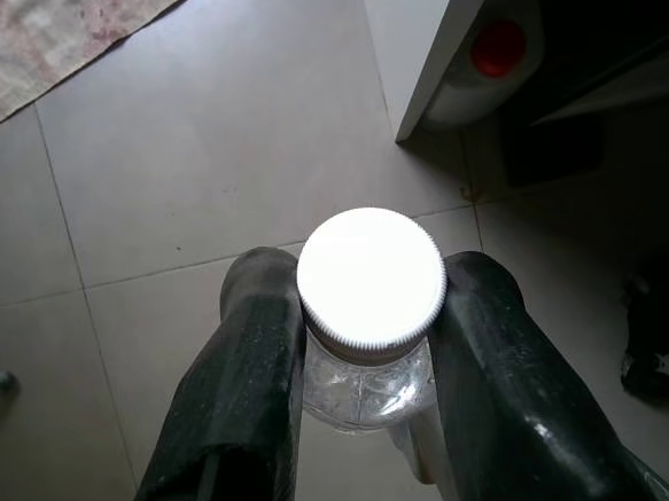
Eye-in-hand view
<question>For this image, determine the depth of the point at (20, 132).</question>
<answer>Approx. 679mm.</answer>
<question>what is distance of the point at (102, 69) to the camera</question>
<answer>Approx. 654mm.</answer>
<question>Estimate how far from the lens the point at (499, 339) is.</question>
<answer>Approx. 66mm.</answer>
